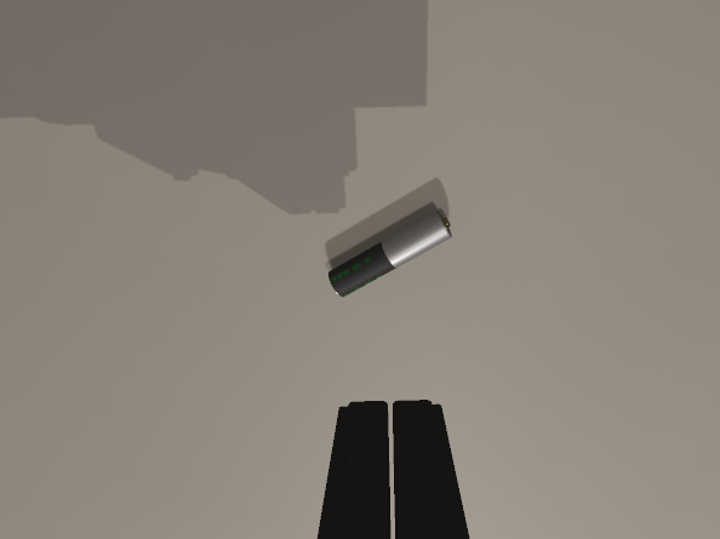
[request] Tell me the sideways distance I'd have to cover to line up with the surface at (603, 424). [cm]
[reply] right by 9.2
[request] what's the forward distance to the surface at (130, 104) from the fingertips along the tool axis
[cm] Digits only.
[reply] 9.8
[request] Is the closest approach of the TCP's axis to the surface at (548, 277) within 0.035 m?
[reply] no
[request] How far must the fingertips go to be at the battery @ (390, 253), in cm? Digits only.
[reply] 8.8
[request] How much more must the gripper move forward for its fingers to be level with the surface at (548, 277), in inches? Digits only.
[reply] 3.9
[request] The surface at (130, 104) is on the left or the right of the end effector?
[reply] left
